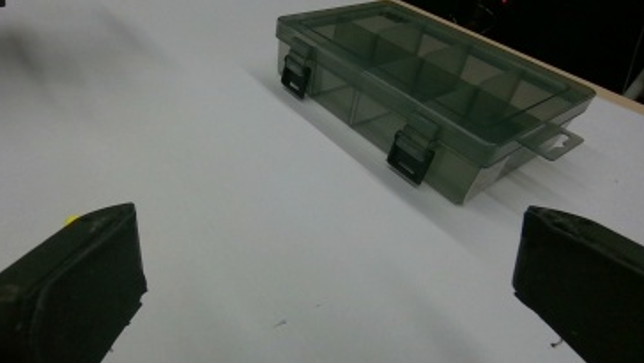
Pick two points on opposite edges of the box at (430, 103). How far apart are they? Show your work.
Physical size: about 21.2 cm
Edges: (277, 35), (553, 159)
Size in the image = sqrt((553 - 277)^2 + (159 - 35)^2) = 303 px
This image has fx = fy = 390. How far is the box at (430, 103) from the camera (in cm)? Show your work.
Depth = focal length * physical size / size in the image = 390 * 21.2 / 303 = 27.3 cm
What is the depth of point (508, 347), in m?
0.17
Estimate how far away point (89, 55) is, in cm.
32.6
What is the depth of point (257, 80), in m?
0.32
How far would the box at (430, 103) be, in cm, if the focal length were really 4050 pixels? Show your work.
Depth = focal length * physical size / size in the image = 4050 * 21.2 / 303 = 283.4 cm
